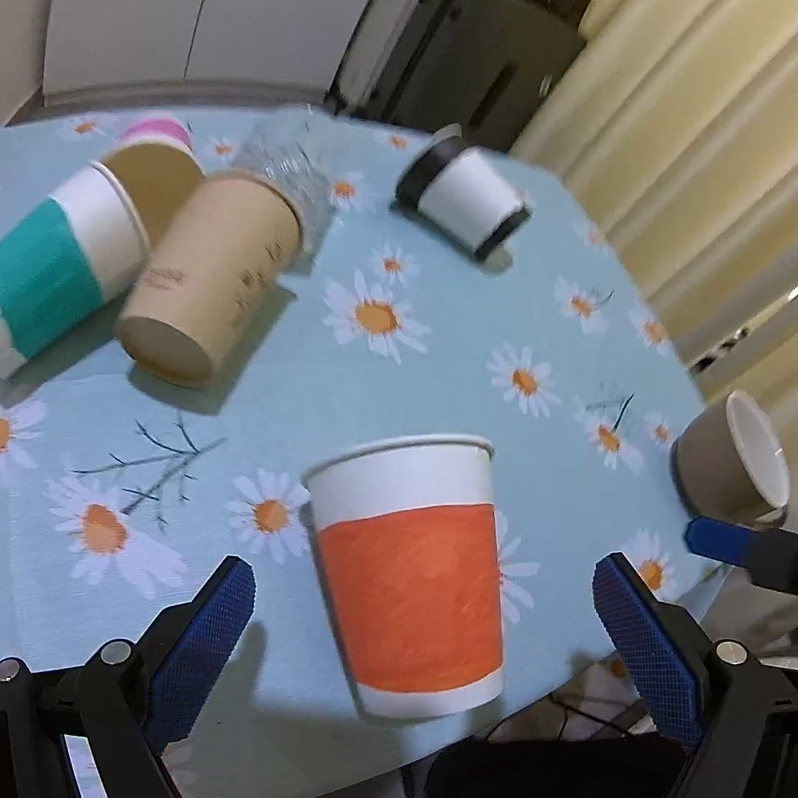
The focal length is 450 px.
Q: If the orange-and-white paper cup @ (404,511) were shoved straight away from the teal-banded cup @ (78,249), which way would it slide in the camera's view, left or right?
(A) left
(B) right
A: B
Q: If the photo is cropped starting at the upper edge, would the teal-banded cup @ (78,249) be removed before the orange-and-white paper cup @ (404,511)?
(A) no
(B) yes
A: B
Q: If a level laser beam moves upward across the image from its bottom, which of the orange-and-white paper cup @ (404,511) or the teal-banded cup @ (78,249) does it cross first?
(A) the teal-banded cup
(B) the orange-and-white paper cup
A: B
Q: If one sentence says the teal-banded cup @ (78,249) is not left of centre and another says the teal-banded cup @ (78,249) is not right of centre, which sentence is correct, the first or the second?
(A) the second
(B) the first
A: A
